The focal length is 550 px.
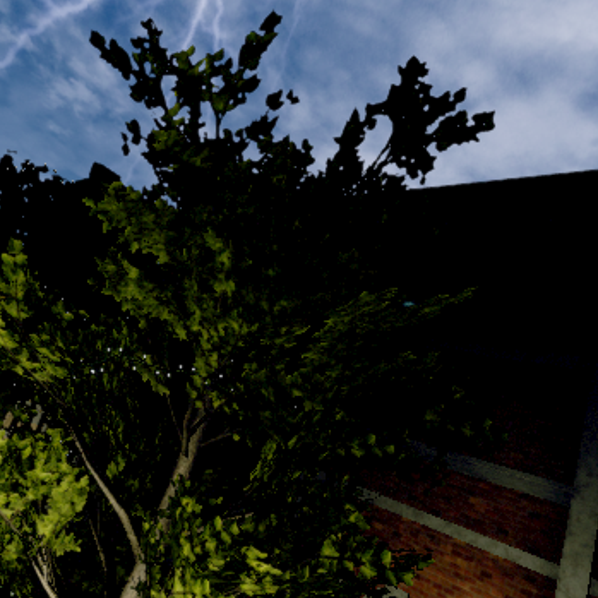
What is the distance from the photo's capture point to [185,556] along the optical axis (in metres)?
4.26

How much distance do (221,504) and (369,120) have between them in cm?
409

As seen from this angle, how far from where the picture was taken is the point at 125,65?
374cm

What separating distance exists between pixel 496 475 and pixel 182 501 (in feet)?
15.6

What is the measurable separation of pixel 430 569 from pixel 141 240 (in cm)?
601

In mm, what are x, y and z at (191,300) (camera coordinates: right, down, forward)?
(-1035, 3, 5006)

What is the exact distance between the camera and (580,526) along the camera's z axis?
704 cm

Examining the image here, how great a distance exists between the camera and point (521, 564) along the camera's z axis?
729 centimetres

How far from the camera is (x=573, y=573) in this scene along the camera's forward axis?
6903 mm

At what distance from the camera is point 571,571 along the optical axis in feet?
22.7

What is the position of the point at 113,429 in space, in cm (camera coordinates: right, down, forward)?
(-181, 124, 514)

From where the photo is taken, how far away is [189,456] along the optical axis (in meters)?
5.79

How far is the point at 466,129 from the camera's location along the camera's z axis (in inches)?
142

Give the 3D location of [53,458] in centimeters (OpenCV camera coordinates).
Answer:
(-268, 172, 572)

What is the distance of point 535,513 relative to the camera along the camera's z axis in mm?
7495

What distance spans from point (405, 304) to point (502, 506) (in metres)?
3.55

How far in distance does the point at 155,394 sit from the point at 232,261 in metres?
3.60
